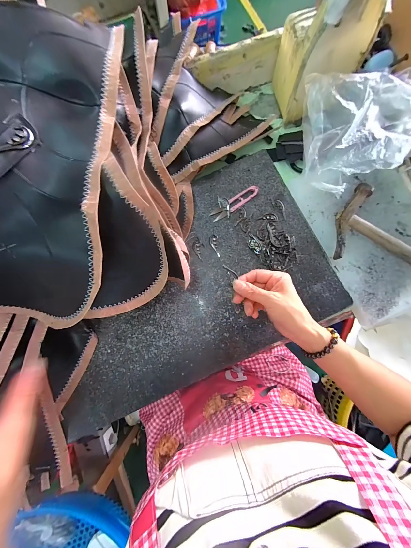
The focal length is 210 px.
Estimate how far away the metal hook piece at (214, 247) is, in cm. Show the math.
Edge pixels: (215, 234), (217, 257)
Actual size ≈ 4.2 cm
Size in pixels = √((217 - 215)² + (257 - 234)²) = 23 px
Depth = focal length · actual size / size in pixels = 210 · 4.2 / 23 = 38.3 cm
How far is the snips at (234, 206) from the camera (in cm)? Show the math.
Edge pixels: (211, 212), (255, 196)
Actual size ≈ 9.0 cm
Size in pixels = √((255 - 211)² + (212 - 196)²) = 47 px
Depth = focal length · actual size / size in pixels = 210 · 9.0 / 47 = 40.2 cm
